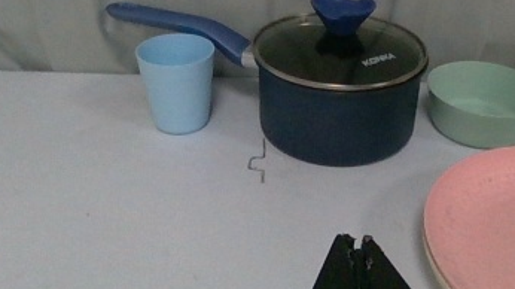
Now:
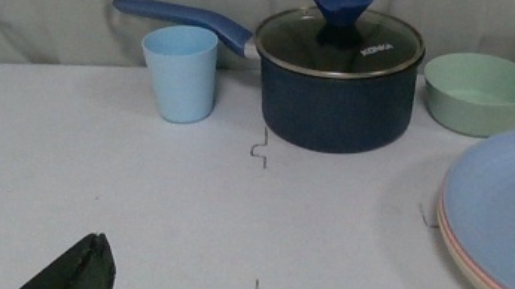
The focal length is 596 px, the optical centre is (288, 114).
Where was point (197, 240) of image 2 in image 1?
[191, 260]
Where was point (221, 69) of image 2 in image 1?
[217, 77]
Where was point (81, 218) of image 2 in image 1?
[71, 236]
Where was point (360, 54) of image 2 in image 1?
[362, 64]
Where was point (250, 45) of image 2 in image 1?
[248, 54]
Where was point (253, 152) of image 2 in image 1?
[251, 165]
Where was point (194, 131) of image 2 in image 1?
[189, 143]
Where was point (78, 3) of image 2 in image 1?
[70, 10]
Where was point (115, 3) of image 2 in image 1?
[108, 9]
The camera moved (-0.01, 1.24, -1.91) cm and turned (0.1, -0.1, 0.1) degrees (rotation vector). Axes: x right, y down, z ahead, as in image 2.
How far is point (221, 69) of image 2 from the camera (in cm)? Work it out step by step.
Same point in image 1: (217, 77)
Lens distortion: small
Corrected for the turn = (217, 77) rotated by (-0.1, 0.1, -0.1) degrees = (218, 78)
Parallax in y = 78 - 69 = 9 px, too small to triangulate
Depth: about 72.3 cm
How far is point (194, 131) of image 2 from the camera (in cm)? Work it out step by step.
Same point in image 1: (189, 143)
Lens distortion: small
Corrected for the turn = (189, 143) rotated by (-0.1, 0.1, -0.1) degrees = (190, 144)
Parallax in y = 144 - 131 = 13 px
Pixels from centre = 144 - 114 = 30 px
Depth = (focal length * move down - pixels from centre * move ahead) / parallax = (596 * 1.24 - 30 * (-1.91)) / 13 = (739.04 - (-57.3)) / 13 = 796.34 / 13 = 61.3 cm
